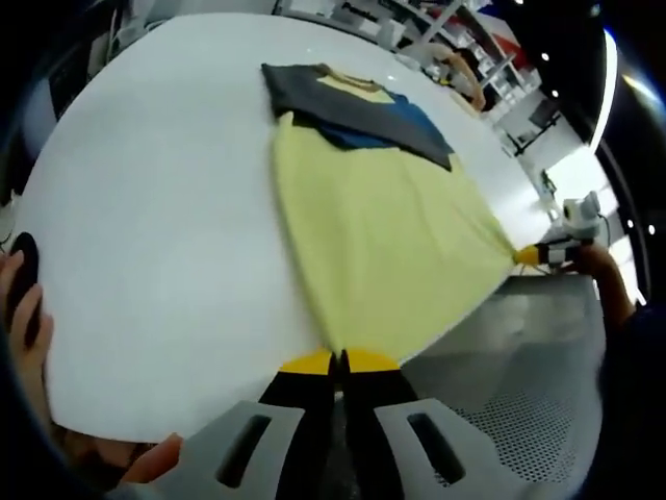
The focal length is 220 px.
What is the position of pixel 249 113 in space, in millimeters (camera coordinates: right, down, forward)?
(-94, -145, 190)

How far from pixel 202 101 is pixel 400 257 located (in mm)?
265

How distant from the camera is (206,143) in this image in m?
0.155

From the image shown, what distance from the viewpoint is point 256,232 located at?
0.147 meters

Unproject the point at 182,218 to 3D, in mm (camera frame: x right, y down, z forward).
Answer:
(-108, -21, 126)

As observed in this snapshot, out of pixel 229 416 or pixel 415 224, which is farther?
pixel 415 224

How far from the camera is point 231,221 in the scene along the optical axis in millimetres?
141

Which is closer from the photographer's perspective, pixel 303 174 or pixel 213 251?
pixel 213 251

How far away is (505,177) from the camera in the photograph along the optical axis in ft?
1.960

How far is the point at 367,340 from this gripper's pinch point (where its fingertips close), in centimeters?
2.7

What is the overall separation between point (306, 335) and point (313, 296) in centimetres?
2.7

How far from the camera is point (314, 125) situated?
21.3 cm

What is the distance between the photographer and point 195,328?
10.6cm

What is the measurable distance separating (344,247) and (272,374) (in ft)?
0.334

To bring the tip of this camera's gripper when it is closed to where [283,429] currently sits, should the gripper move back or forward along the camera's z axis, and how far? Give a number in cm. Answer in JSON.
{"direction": "back", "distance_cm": 7.5}

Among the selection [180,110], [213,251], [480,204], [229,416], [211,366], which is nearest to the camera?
[229,416]

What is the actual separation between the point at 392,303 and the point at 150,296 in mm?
168

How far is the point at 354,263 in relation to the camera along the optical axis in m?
0.158

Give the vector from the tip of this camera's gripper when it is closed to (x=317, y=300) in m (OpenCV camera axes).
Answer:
(-0.010, -0.017, 0.019)

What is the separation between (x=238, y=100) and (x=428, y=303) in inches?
11.32

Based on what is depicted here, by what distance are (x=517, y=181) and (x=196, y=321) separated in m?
1.193

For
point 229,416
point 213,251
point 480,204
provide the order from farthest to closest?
point 480,204 → point 213,251 → point 229,416

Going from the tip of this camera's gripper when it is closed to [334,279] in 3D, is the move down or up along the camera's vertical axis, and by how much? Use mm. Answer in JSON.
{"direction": "up", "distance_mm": 29}

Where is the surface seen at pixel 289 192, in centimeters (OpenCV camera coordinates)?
(-3.8, -4.5, 16.8)

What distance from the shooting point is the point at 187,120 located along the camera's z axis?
15.4cm

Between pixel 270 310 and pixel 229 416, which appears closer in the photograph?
pixel 229 416

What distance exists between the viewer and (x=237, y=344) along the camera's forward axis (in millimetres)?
114
